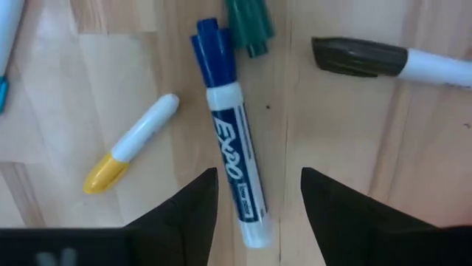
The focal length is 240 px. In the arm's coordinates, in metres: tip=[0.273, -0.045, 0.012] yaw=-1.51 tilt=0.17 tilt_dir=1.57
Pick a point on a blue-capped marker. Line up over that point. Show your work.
Blue-capped marker: pixel (232, 148)
Spot straight below the gripper: (263, 152)
Offset right in the image ≈ -0.013 m
Offset up in the image ≈ 0.010 m
Image right, in the arm's axes = (cos(yaw), sin(yaw)) = (cos(-1.51), sin(-1.51)) = (0.061, -0.998)
Image up, in the arm's axes = (-sin(yaw), cos(yaw)) = (0.998, 0.061)
Move = offset right × image right + offset up × image up = -0.013 × (0.061, -0.998) + 0.010 × (0.998, 0.061) = (0.009, 0.014) m
Target = tip + move = (0.273, -0.045) + (0.009, 0.014) = (0.282, -0.031) m
Length of the move = √(0.009² + 0.014²) = 0.017 m
Lined up before moving (within 0.02 m)? 0.017 < 0.02, so yes
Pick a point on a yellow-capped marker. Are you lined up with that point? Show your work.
Yellow-capped marker: pixel (133, 144)
Spot straight below the gripper: (263, 152)
Offset right in the image ≈ -0.072 m
Offset up in the image ≈ 0.004 m
Image right, in the arm's axes = (cos(yaw), sin(yaw)) = (cos(-1.51), sin(-1.51)) = (0.061, -0.998)
Image up, in the arm's axes = (-sin(yaw), cos(yaw)) = (0.998, 0.061)
Move = offset right × image right + offset up × image up = -0.072 × (0.061, -0.998) + 0.004 × (0.998, 0.061) = (0.000, 0.072) m
Target = tip + move = (0.273, -0.045) + (0.000, 0.072) = (0.273, 0.027) m
Length of the move = √(0.000² + 0.072²) = 0.072 m
Lined up (within 0.02 m)? 0.072 ≥ 0.02, so no
